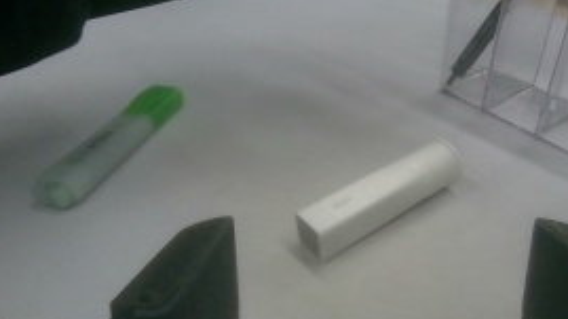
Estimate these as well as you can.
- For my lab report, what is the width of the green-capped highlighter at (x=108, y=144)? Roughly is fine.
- about 24 mm
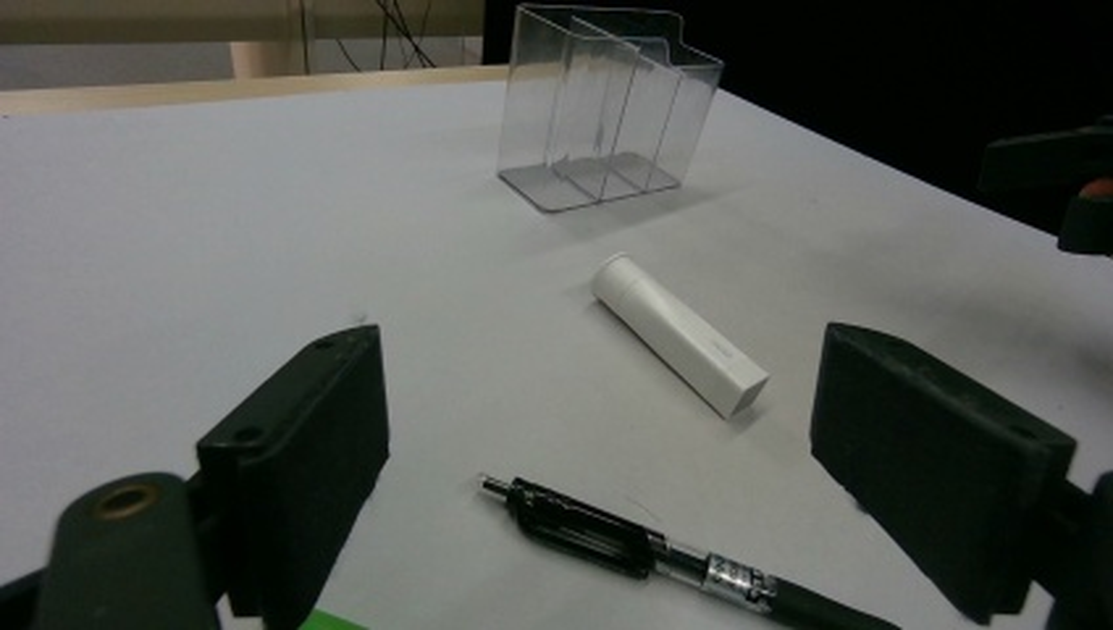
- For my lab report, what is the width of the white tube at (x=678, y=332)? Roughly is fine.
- about 26 mm
